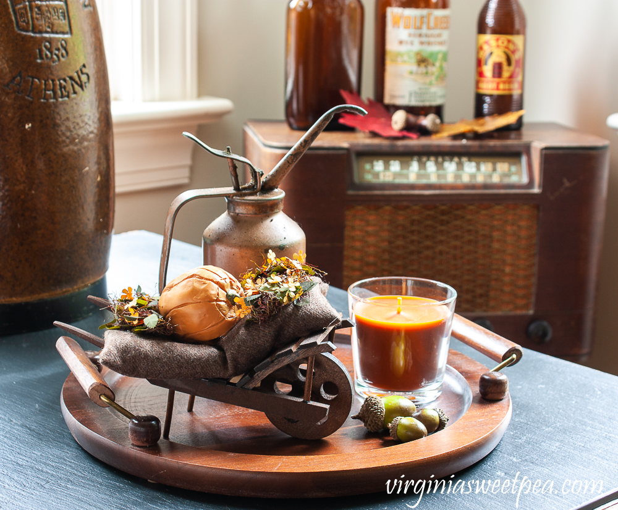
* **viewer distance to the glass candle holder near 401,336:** 89.4 cm
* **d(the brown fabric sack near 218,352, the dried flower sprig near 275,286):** 6.8 cm
